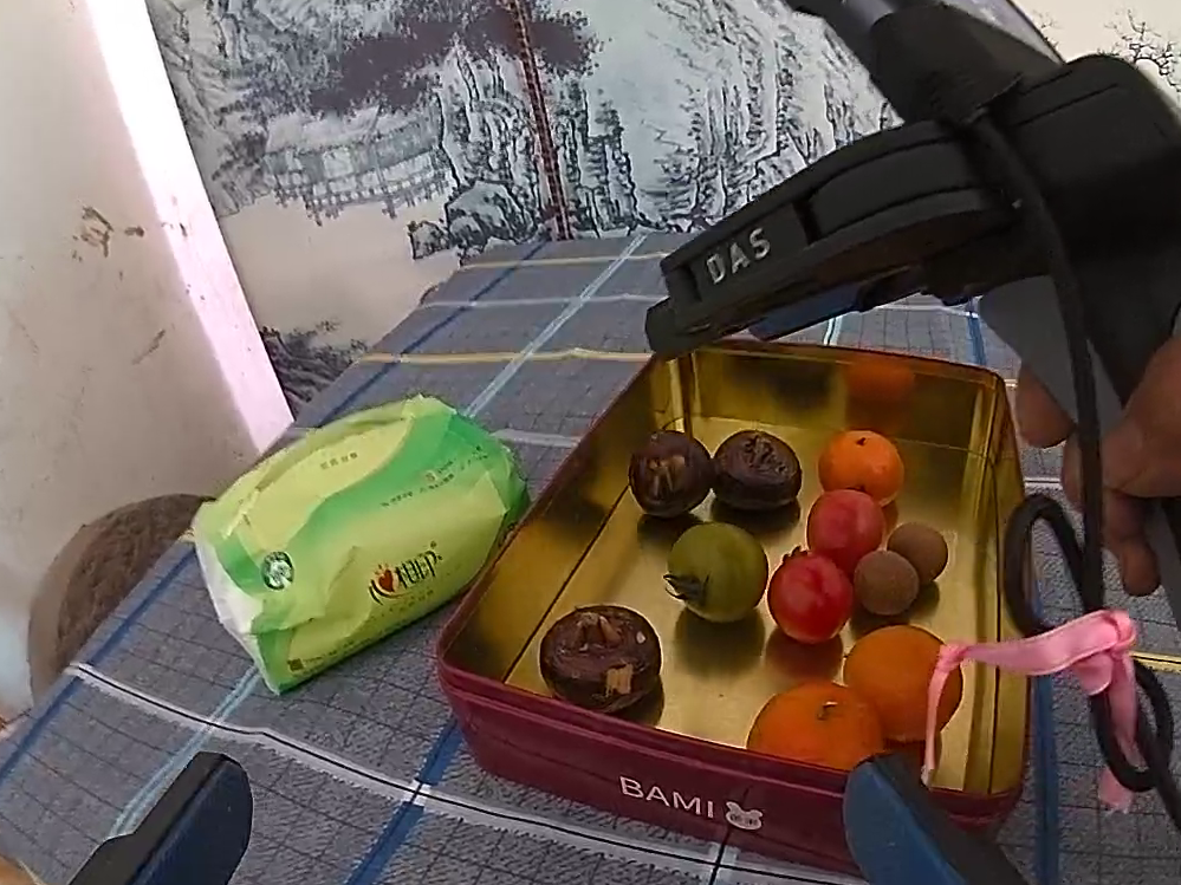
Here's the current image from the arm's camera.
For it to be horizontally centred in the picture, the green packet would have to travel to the right.
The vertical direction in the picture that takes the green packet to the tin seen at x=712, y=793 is down.
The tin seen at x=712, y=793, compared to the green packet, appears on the right side in the image.
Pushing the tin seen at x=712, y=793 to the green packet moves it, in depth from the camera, farther
